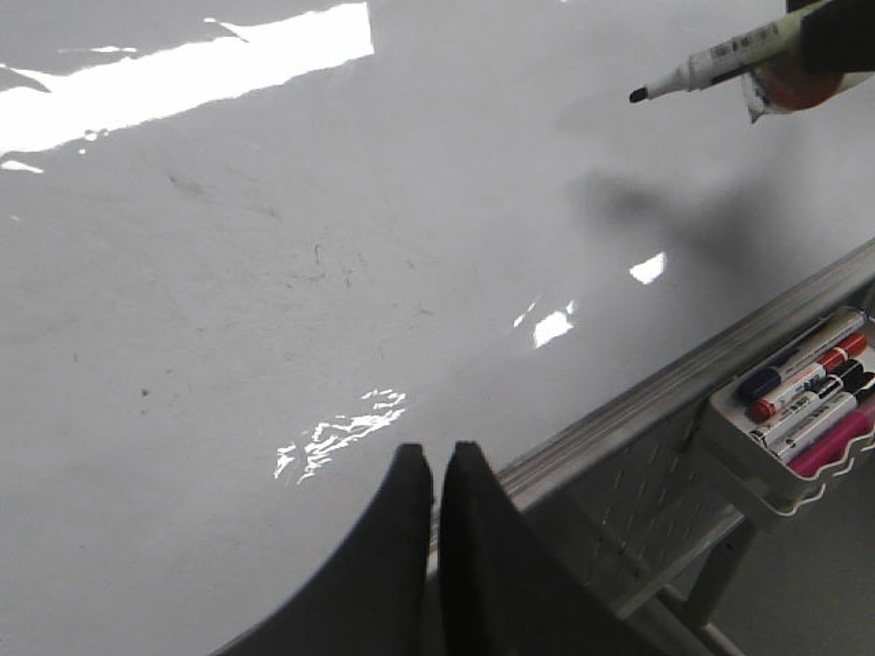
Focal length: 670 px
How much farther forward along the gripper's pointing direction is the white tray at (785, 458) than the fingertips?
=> Approximately 299 mm.
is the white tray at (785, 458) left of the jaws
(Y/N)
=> N
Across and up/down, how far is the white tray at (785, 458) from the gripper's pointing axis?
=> 243 mm right, then 193 mm down.
